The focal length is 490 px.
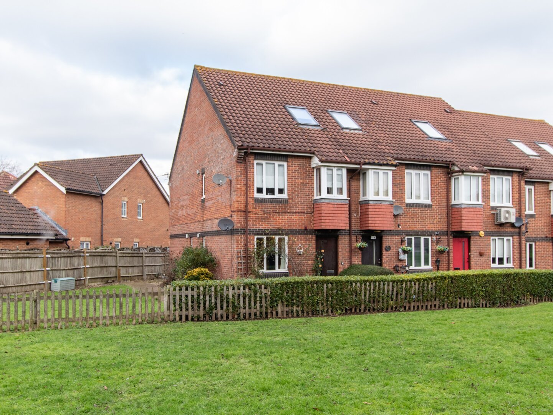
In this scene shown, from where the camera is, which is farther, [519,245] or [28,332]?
[519,245]

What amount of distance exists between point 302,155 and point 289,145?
0.69 meters

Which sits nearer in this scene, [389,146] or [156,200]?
[389,146]

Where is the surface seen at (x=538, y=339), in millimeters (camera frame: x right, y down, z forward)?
(5913, 2972, 11118)

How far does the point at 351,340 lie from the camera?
428 inches

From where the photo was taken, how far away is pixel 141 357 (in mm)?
9236

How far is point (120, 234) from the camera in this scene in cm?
3486

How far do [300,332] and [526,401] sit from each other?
5463 millimetres

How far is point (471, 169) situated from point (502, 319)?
9.61 metres

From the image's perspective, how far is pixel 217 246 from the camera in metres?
20.2

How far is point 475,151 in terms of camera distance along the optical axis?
23.8 m

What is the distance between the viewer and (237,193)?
60.6 feet

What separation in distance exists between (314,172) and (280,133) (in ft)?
6.92

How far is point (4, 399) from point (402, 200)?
1720 centimetres

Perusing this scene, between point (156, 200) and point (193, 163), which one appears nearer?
point (193, 163)

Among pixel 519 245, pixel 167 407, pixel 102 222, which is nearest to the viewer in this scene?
pixel 167 407

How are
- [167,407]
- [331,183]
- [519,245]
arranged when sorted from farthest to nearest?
[519,245], [331,183], [167,407]

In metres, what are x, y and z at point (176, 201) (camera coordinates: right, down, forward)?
(-5.37, -0.34, 25.94)

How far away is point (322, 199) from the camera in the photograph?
18942 millimetres

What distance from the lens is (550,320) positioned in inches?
531

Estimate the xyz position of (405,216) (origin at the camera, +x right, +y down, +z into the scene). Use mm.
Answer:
(5572, 372, 21121)

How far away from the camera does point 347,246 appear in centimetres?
1979

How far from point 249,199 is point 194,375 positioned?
1085cm
